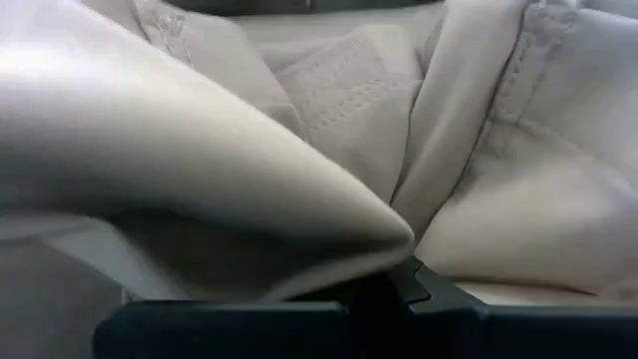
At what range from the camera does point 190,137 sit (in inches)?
2.53

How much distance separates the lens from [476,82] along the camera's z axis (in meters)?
0.139

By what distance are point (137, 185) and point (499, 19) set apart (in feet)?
0.486

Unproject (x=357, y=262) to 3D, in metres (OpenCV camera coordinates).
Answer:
(0.008, 0.018, 0.071)

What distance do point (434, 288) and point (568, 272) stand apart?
9.5 cm

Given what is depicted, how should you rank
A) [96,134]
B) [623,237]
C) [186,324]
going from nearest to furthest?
[186,324], [96,134], [623,237]

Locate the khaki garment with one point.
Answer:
(329, 130)

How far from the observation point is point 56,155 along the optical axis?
0.060 m

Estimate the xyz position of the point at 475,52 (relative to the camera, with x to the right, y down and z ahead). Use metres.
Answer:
(0.066, -0.056, 0.138)

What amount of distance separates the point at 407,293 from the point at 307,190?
0.091 ft

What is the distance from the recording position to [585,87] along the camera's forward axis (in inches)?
4.89

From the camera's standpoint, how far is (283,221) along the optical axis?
68 mm

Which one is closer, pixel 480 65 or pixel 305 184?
pixel 305 184

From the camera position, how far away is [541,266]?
123mm

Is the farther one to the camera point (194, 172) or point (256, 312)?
point (194, 172)

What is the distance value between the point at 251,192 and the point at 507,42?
129mm

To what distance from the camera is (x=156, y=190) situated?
0.065 metres

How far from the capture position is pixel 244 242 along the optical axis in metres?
0.074
